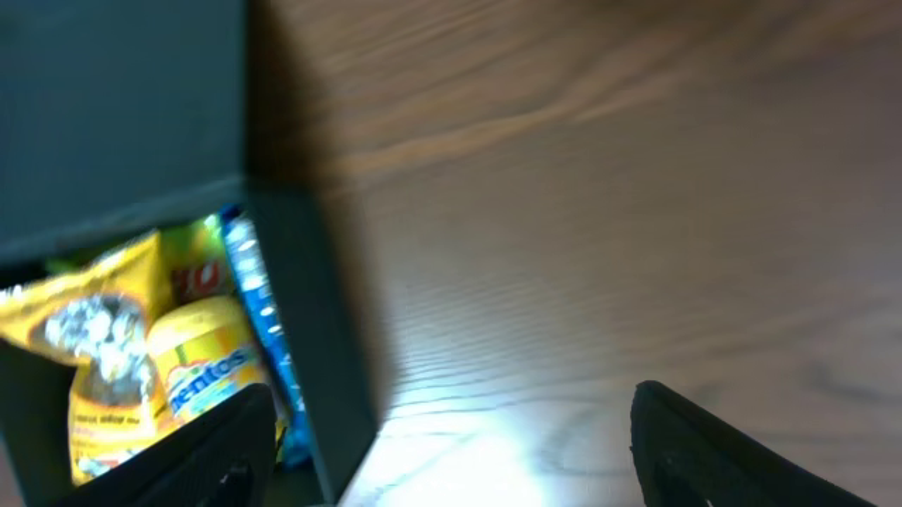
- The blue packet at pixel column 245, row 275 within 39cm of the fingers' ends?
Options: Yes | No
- Yes
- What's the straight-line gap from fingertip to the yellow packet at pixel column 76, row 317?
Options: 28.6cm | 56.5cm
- 28.6cm
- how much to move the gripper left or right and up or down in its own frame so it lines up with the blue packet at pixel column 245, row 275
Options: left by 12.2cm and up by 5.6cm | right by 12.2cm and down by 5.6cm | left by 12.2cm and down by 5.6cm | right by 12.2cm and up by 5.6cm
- left by 12.2cm and down by 5.6cm
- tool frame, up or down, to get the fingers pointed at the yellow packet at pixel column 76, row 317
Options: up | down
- down
